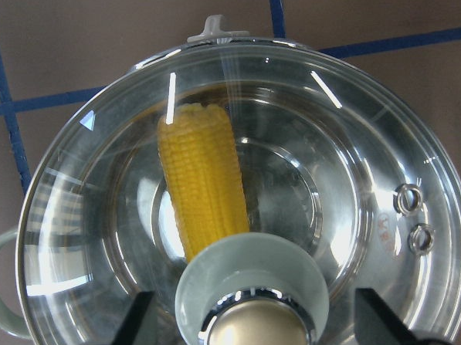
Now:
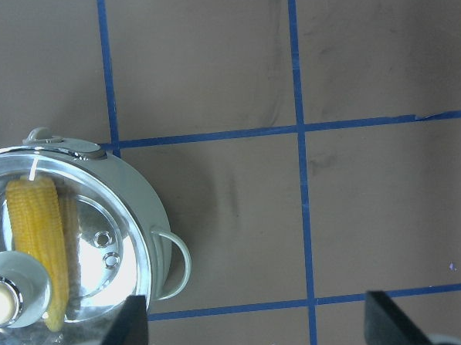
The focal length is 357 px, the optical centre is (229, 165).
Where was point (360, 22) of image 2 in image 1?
out of view
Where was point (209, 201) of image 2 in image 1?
hidden
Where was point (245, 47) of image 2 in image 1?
out of view
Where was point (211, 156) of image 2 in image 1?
[428, 69]
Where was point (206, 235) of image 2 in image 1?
hidden
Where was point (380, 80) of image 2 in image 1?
out of view
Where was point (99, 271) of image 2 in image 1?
hidden
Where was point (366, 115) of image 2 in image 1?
out of view
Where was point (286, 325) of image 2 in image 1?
out of view
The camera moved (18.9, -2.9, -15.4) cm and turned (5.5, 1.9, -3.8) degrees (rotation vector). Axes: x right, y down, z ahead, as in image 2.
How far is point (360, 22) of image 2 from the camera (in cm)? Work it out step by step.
Same point in image 1: out of view, so can't triangulate
Depth ≈ 45.9 cm
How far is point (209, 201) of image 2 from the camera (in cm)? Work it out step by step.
Same point in image 1: hidden, so can't triangulate
Depth ≈ 47.7 cm
